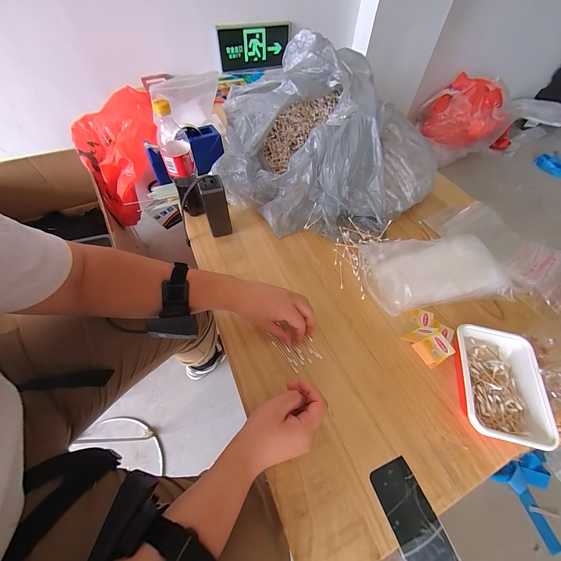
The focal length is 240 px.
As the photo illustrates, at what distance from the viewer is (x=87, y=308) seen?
333mm

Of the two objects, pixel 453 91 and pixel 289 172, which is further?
pixel 453 91

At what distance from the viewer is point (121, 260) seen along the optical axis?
1.130ft

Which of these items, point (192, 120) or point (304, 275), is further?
point (192, 120)

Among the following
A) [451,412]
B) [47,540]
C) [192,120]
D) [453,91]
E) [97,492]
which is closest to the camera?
[47,540]

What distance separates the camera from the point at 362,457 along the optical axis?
1.143 feet

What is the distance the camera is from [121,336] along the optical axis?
40.1 centimetres

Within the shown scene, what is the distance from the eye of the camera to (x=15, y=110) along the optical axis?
3.901ft

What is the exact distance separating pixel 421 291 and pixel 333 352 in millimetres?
212

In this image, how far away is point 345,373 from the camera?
1.347ft

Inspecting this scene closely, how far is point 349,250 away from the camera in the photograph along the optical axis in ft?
1.79

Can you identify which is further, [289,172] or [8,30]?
[8,30]

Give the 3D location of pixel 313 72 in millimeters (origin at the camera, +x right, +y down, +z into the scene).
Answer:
(101, -636, 727)

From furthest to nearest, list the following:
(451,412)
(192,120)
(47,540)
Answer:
1. (192,120)
2. (451,412)
3. (47,540)

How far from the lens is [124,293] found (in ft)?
1.10

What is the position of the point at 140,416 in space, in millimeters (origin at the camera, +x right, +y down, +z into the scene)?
(-472, 457, 803)

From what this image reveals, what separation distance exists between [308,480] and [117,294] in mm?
373

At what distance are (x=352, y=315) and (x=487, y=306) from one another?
0.29 m

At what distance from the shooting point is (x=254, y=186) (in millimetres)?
593

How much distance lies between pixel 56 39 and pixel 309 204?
151.5cm

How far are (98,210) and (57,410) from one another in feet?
3.31

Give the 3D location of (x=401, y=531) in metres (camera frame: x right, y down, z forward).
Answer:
(0.158, 0.327, 0.310)

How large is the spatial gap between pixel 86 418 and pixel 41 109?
5.359 ft
